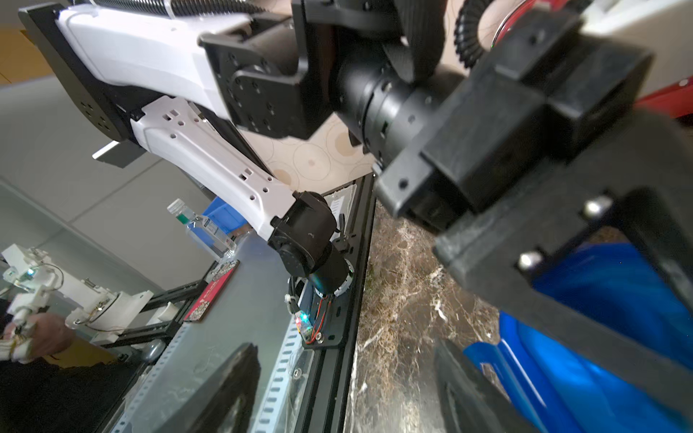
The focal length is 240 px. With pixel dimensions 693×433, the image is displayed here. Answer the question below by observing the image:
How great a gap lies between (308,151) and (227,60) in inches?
19.09

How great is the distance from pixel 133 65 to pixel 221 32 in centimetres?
8.6

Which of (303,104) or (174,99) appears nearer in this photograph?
(303,104)

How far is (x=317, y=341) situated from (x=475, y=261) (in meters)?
0.305

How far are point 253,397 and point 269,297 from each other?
1.358 ft

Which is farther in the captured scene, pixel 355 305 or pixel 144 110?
pixel 355 305

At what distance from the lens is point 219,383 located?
0.070 metres

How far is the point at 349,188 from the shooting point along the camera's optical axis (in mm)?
626

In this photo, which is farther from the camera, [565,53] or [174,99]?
[174,99]

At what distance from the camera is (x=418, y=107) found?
108 mm

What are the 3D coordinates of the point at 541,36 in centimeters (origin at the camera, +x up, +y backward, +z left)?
(4.2, -6.1, -5.0)

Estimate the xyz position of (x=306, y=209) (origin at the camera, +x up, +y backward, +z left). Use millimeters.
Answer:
(7, -322, 51)

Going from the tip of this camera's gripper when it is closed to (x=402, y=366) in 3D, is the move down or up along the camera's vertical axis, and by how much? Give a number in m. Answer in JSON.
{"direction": "down", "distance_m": 0.102}

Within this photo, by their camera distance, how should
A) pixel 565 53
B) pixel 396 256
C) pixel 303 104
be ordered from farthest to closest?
pixel 396 256
pixel 303 104
pixel 565 53

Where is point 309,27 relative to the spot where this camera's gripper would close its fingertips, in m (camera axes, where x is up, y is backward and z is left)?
(0.142, -0.030, 0.019)

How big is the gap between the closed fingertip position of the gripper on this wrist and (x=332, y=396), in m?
0.238

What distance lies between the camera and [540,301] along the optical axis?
7.1cm

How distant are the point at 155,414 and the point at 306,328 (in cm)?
33.4

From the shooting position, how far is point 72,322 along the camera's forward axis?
0.691 m

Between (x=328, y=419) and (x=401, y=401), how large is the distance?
87mm

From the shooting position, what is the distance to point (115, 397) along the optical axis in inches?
21.00

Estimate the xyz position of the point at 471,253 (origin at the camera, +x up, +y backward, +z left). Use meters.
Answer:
(-0.012, -0.080, -0.042)

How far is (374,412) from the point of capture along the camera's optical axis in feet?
0.806

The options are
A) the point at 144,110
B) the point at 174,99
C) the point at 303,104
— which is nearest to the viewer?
the point at 303,104

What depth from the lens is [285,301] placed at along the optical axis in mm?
431

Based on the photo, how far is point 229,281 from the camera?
62.0 cm

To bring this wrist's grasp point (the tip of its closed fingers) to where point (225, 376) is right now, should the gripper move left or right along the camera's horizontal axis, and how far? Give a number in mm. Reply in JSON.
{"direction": "left", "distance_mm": 37}
